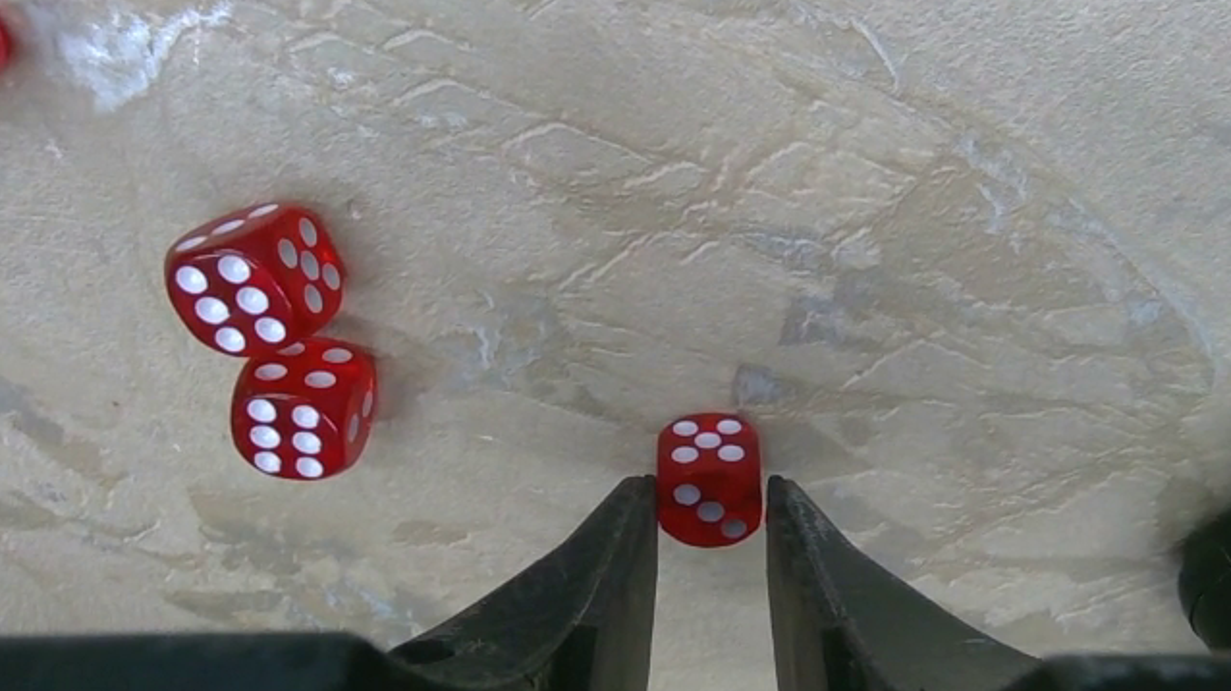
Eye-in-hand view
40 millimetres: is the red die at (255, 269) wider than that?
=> Nope.
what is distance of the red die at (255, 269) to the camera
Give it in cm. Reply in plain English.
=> The red die at (255, 269) appears at a camera distance of 11.6 centimetres.
